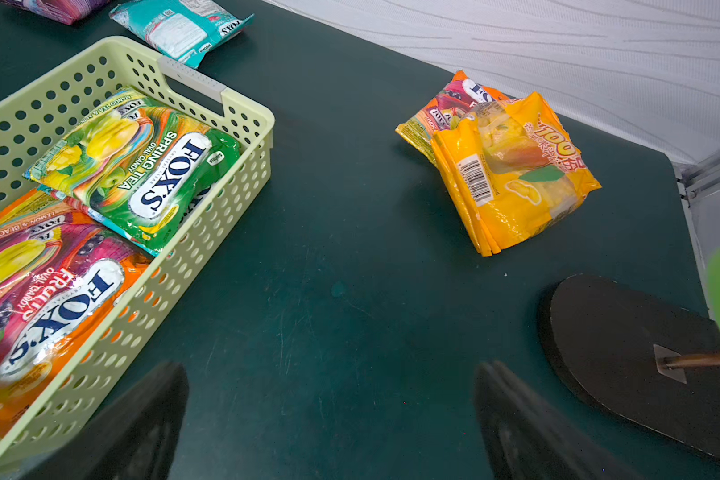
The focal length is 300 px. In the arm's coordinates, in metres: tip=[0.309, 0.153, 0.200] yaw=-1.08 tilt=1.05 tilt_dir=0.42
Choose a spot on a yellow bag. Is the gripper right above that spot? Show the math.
Yellow bag: pixel (519, 179)
Where the gripper would land: (299, 404)
Offset right in the picture: about 0.219 m
Offset up in the picture: about 0.191 m
Picture right, in the arm's axes = (cos(yaw), sin(yaw)) = (cos(-1.08), sin(-1.08)) = (0.471, -0.882)
Picture up, in the arm's axes = (-sin(yaw), cos(yaw)) = (0.882, 0.471)
Move = offset right * picture right + offset up * picture up = 0.219 * (0.471, -0.882) + 0.191 * (0.882, 0.471) = (0.272, -0.103) m
Target = tip + move = (0.309, 0.153) + (0.272, -0.103) = (0.581, 0.050) m
Distance to move = sqrt(0.272^2 + (-0.103)^2) = 0.291 m
Lined up (within 0.02 m)? 0.291 >= 0.02, so no
